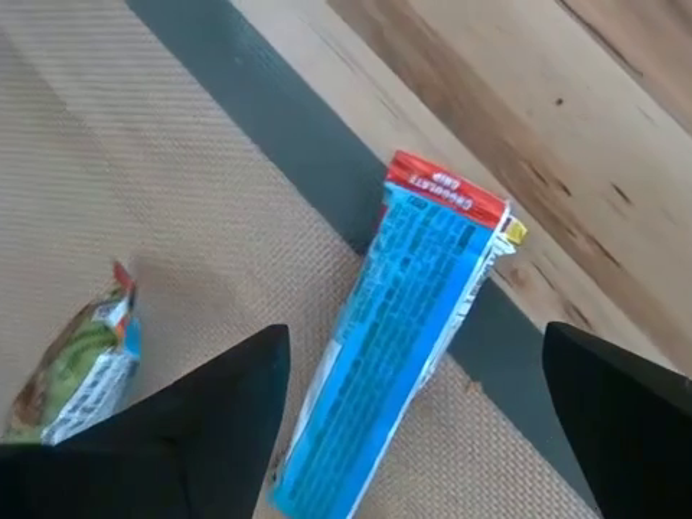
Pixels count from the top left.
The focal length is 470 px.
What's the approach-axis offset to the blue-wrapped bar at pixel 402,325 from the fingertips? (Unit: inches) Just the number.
0.7

